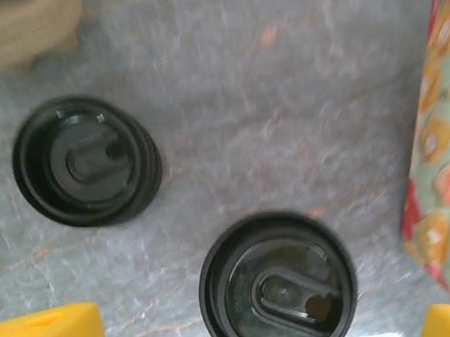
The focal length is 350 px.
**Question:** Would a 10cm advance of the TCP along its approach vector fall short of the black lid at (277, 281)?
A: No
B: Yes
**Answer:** A

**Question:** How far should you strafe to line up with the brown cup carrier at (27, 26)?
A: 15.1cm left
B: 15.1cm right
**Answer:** A

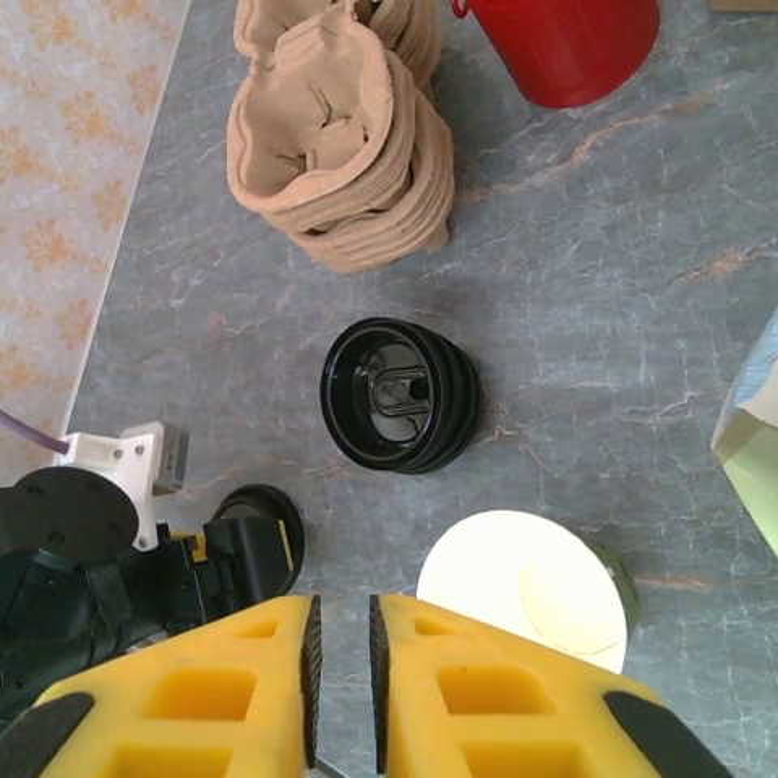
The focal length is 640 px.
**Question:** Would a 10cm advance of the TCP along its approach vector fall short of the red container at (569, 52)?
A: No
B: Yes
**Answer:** B

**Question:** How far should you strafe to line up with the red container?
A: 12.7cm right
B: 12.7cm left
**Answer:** A

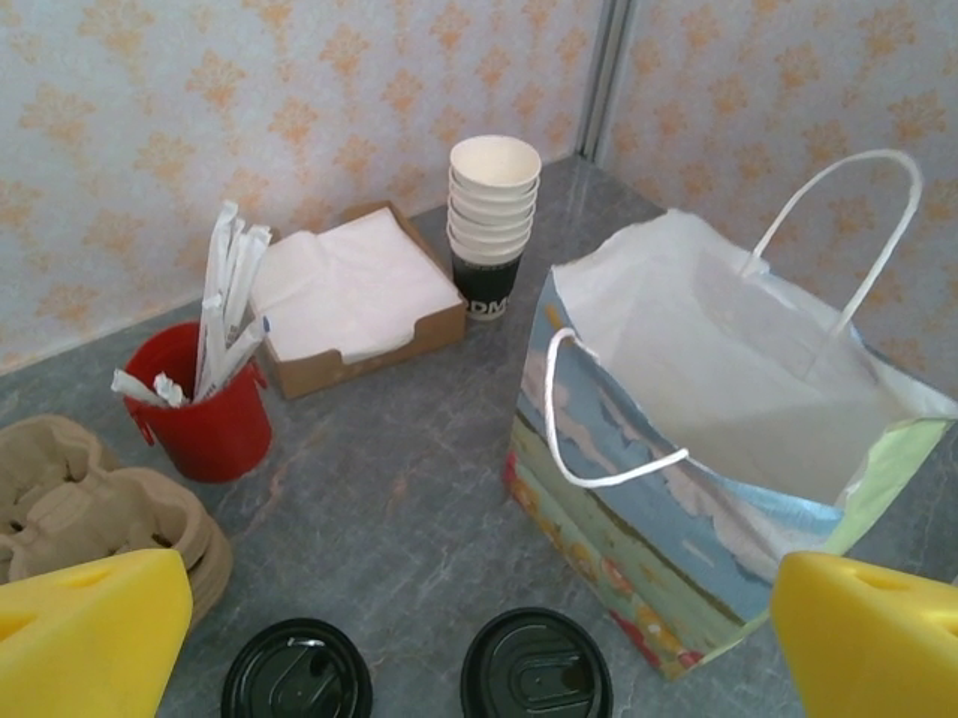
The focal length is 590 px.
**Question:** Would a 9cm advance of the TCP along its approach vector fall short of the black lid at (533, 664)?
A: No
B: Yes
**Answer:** B

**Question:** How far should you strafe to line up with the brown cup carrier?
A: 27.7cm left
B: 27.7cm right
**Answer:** A

